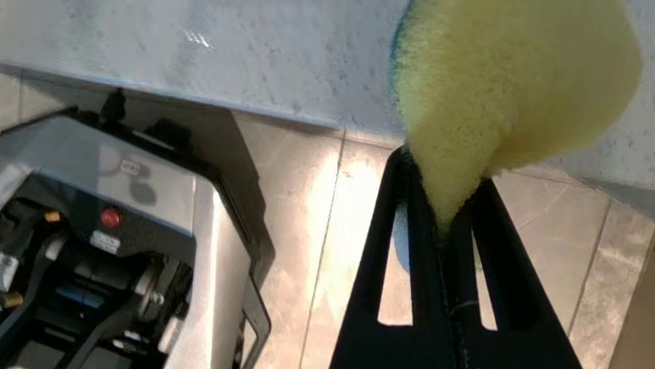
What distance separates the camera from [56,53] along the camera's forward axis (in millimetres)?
220

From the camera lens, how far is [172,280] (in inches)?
39.60

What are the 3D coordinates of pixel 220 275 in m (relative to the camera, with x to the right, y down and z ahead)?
(-0.176, 0.151, 0.930)

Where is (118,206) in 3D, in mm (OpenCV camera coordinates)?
(-330, 35, 902)

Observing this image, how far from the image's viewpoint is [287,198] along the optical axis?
1.17 meters

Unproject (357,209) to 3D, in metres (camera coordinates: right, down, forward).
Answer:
(0.064, 0.052, 1.171)

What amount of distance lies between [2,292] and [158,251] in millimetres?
259

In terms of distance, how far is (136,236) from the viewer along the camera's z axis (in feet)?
3.01

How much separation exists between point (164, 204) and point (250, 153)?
0.28m

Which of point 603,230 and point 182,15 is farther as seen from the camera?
point 603,230

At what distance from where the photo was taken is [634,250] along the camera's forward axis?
1242 mm

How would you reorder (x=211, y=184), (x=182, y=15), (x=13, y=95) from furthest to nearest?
1. (x=13, y=95)
2. (x=211, y=184)
3. (x=182, y=15)

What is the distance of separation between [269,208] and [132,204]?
330mm

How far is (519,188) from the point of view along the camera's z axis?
120.5 cm

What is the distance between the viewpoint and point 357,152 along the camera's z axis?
1.14m

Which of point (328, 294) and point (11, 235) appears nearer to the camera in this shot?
point (11, 235)

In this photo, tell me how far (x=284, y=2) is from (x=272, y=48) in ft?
0.06

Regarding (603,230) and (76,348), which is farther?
(603,230)

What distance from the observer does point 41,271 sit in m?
0.94

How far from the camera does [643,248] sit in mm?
1241

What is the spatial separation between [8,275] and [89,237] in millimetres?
146

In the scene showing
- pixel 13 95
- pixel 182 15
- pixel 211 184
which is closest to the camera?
pixel 182 15

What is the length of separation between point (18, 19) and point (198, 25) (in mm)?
67
